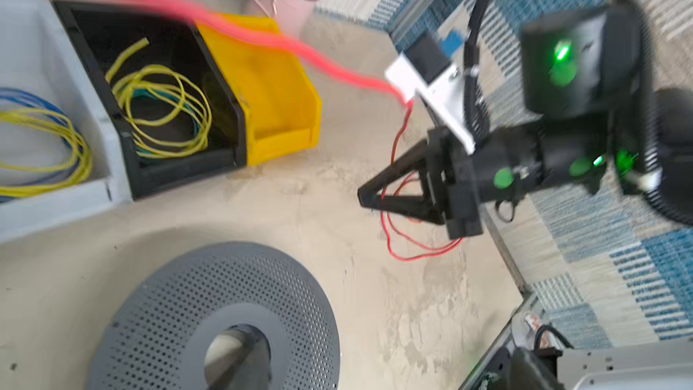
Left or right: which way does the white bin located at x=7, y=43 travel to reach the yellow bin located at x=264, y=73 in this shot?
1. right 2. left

1

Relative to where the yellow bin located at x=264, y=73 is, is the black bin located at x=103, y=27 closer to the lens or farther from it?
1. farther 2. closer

2

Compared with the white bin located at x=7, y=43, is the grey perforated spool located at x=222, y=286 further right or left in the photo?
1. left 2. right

2

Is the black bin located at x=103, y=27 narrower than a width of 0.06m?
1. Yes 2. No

2

